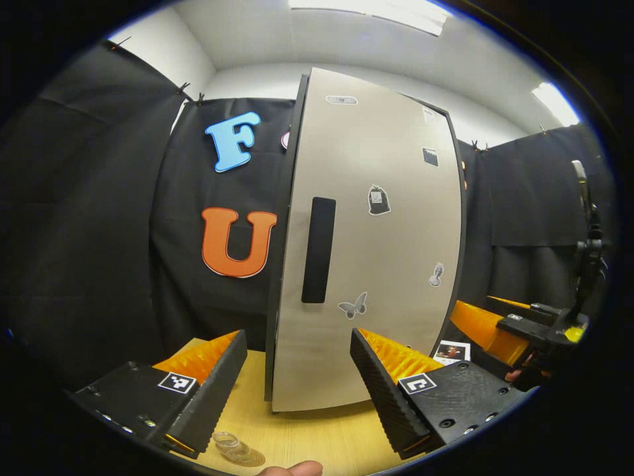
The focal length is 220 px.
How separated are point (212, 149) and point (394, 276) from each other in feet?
2.938

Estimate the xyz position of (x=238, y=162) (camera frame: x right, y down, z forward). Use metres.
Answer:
(-0.326, -0.358, 0.789)

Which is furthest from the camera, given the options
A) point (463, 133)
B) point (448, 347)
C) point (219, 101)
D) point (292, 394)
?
point (463, 133)

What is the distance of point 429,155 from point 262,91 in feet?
3.175

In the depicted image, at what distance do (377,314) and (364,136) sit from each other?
1.190ft

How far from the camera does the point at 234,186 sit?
78.2cm

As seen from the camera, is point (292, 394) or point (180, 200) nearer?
point (292, 394)

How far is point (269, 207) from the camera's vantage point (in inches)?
31.34

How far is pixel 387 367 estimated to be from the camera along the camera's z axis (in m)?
0.090

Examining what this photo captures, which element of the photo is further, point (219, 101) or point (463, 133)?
point (463, 133)

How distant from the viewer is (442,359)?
0.545 metres

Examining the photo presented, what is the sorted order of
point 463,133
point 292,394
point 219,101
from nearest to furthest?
point 292,394
point 219,101
point 463,133

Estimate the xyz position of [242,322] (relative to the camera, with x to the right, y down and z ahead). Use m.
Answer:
(-0.296, 0.386, 0.751)

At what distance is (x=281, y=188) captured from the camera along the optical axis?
324 mm

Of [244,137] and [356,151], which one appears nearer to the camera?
[356,151]

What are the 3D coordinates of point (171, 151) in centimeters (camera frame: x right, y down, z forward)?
(-65.8, -45.4, 72.0)

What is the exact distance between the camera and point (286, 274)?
319 millimetres

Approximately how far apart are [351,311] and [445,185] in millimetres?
333

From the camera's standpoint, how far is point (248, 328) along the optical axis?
0.753 m

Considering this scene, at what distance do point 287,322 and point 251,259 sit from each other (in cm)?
49.3

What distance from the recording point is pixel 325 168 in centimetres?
33.0

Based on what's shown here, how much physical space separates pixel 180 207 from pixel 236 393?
0.801 metres

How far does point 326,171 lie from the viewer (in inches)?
12.99
